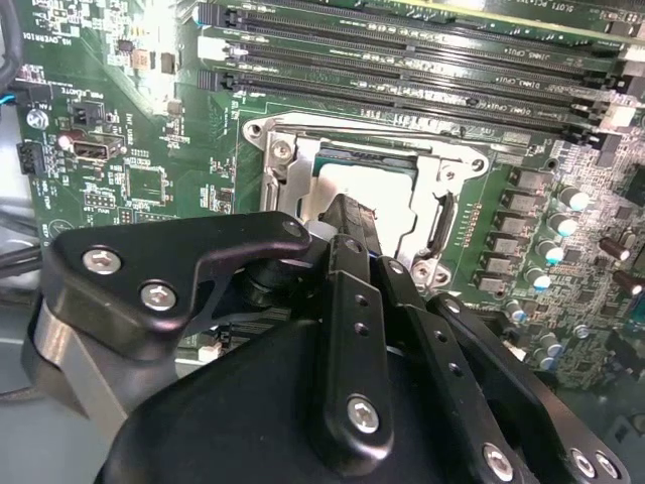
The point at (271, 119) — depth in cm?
16.1
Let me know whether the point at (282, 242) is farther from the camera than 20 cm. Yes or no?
no
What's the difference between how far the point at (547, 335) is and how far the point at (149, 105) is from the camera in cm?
5.1
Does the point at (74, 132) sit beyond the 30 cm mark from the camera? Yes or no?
no
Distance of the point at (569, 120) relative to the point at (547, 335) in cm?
11.4
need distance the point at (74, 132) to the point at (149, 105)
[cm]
3.1
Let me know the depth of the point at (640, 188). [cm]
17.1
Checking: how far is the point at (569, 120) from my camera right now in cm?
15.9
